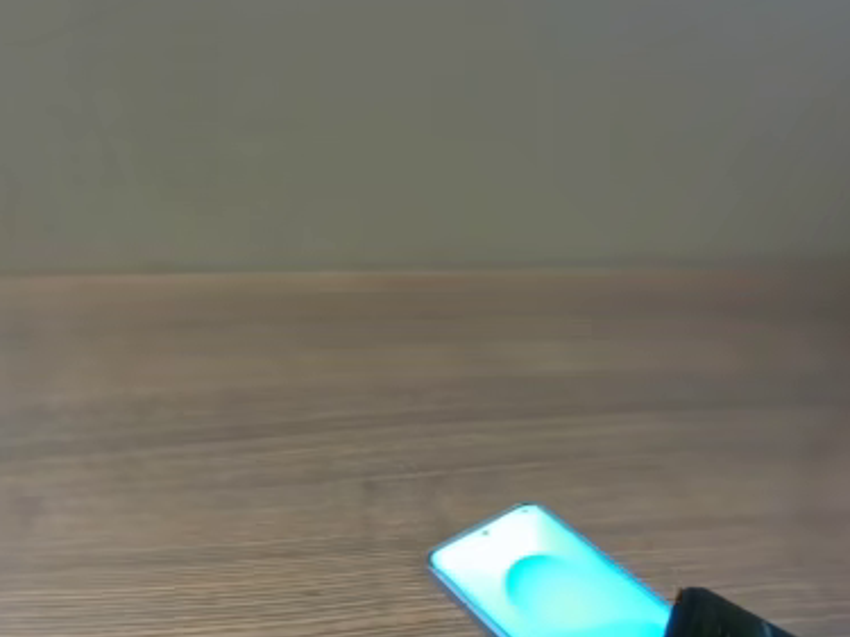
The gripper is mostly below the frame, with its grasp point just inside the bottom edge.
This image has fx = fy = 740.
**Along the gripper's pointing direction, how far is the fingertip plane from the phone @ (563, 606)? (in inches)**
6.3 inches more.

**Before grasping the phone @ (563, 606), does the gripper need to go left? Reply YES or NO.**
NO.

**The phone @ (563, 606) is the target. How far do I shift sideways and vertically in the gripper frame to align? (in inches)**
You'd move 4.0 inches to the right and 6.0 inches down.

